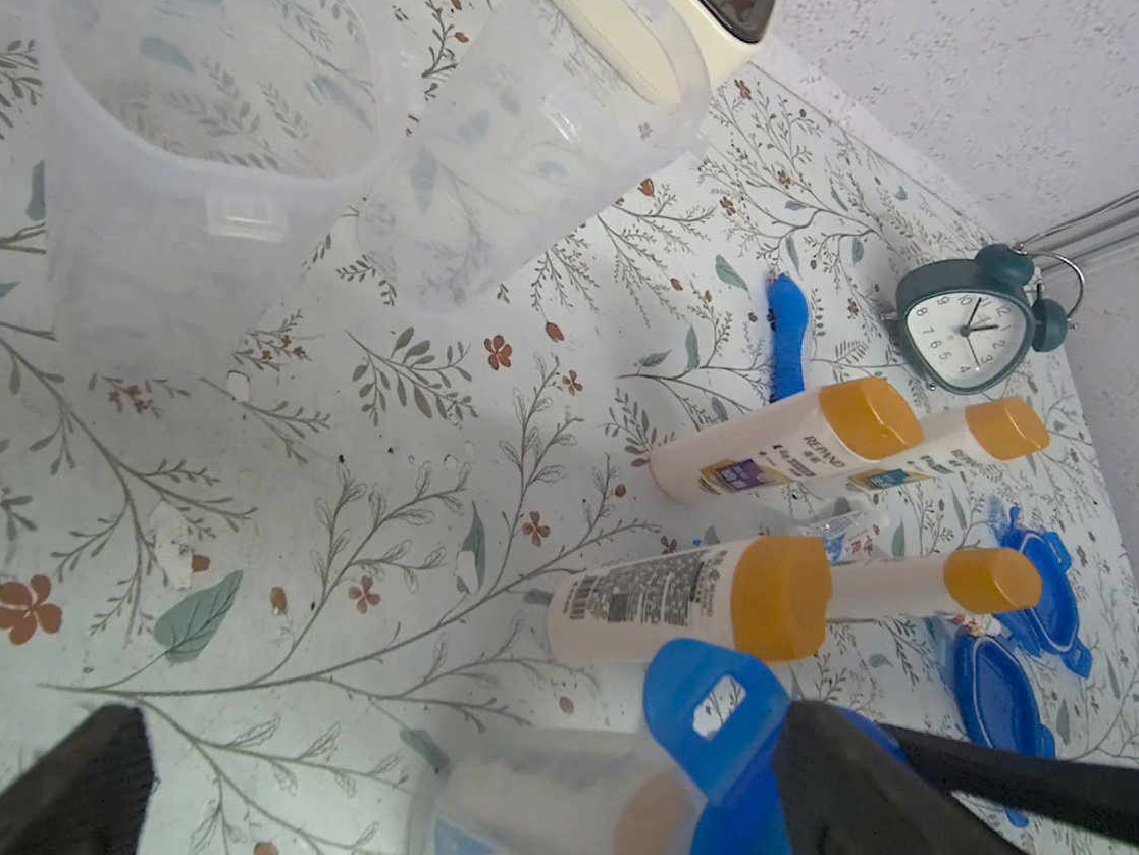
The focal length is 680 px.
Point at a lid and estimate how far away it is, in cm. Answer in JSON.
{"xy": [872, 417], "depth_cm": 28.0}
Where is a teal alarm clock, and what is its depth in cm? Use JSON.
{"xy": [968, 323], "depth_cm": 50.8}
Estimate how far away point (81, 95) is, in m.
0.124
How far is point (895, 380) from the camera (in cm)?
50.9
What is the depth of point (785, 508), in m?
0.396
